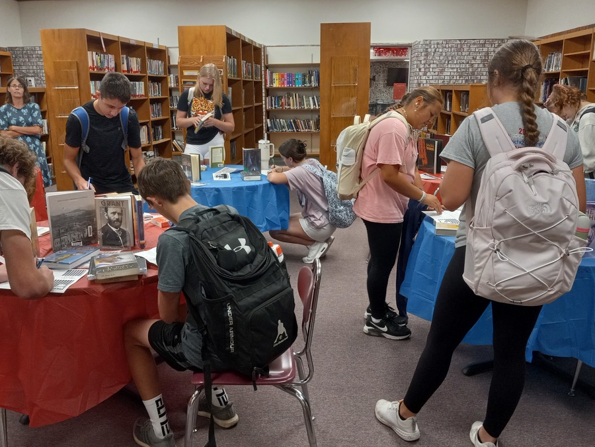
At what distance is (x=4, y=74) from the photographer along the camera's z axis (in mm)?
9302

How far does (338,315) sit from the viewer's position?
11.4 feet

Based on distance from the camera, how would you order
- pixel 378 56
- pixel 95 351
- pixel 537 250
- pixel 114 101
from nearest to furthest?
pixel 537 250, pixel 95 351, pixel 114 101, pixel 378 56

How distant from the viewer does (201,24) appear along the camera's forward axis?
9.80m

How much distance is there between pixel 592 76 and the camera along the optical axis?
263 inches

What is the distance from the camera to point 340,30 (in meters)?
7.12

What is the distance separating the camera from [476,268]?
66.2 inches

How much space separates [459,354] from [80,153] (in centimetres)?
275

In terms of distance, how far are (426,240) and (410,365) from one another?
0.73 metres

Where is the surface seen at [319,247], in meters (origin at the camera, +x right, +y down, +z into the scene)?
(0.20, 0.21, 4.59)

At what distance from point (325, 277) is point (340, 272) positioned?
0.61 feet

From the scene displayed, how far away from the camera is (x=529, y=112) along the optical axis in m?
1.69

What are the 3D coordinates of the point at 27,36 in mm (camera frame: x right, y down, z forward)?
(-5439, -3767, 10072)

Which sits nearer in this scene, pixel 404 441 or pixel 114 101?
pixel 404 441

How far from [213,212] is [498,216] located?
3.11 feet

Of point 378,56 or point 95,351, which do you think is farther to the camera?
point 378,56

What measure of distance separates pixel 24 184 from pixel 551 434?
2.46 metres

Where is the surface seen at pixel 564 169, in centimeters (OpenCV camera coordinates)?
(85, -17, 164)

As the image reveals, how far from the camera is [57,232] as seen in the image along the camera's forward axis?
7.34 ft

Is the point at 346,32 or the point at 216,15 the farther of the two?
the point at 216,15

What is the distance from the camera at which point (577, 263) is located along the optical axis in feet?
5.51

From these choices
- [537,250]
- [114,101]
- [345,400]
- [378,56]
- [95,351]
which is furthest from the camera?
[378,56]

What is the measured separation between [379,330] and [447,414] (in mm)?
824
